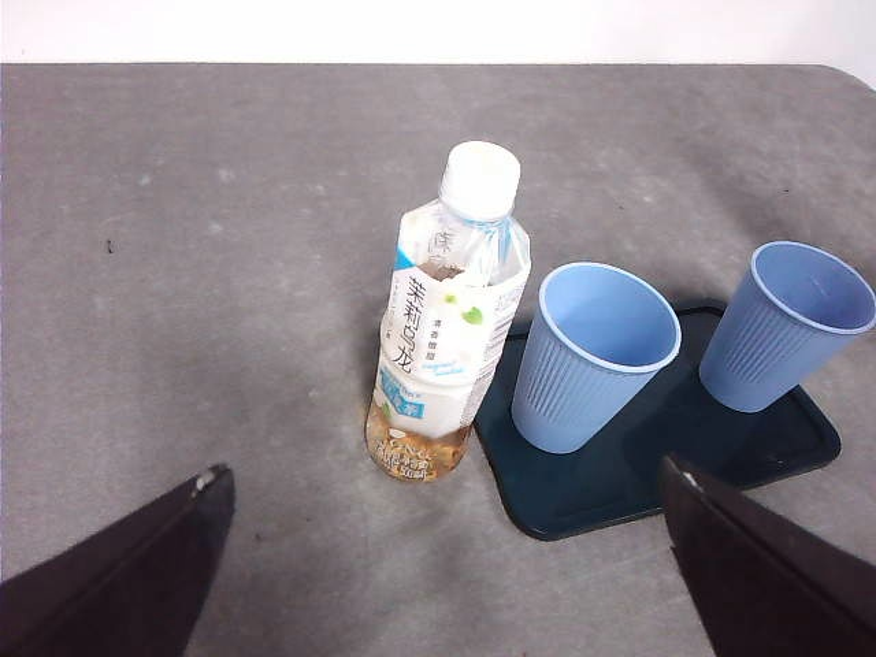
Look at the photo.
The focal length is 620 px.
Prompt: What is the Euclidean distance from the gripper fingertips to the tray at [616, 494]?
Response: 30.2 cm

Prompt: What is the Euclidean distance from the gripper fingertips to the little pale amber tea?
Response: 16.3 cm

